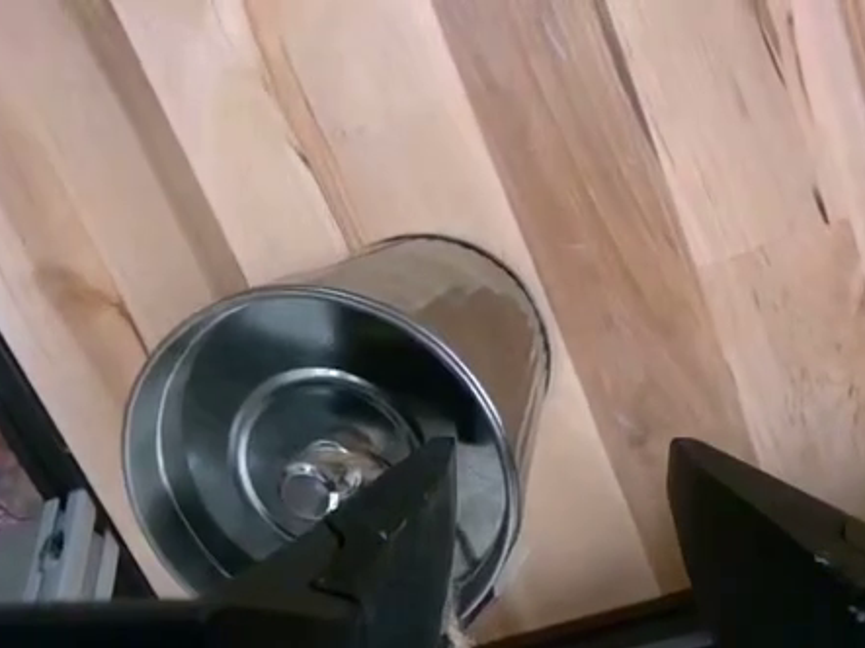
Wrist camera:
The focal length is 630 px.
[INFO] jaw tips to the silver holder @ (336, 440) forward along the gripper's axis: 0.3 inches
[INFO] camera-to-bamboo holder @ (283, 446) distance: can't see any bamboo holder
